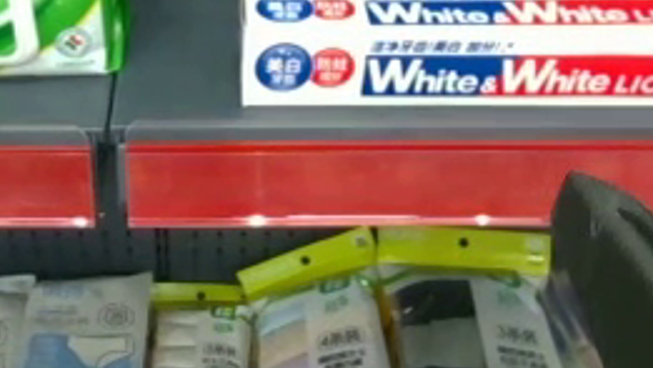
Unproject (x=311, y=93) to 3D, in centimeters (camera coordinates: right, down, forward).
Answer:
(-0.9, -4.1, 39.1)

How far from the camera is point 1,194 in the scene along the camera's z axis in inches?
14.32

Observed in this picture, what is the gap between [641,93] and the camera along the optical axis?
425 mm

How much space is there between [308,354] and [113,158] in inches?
16.00

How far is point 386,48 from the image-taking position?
15.01 inches

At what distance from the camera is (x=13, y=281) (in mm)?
780

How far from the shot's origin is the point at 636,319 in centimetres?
11.4

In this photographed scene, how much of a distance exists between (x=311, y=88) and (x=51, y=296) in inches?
18.87

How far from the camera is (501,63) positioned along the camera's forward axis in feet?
1.304

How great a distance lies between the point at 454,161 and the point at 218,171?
0.106 m

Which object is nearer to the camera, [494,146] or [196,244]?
[494,146]

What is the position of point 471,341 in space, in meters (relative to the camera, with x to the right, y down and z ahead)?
(0.117, 0.133, 0.722)

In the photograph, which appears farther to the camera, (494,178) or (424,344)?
(424,344)

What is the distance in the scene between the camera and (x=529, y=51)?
1.296 feet

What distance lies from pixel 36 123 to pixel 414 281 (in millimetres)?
484

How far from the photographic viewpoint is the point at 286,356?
2.457 feet

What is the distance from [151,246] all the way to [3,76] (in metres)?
0.429

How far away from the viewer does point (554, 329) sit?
0.771 m

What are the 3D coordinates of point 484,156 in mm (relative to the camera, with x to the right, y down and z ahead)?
(68, -12, 396)

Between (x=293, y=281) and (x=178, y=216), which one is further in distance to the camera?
(x=293, y=281)

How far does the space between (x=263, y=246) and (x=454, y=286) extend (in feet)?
0.615
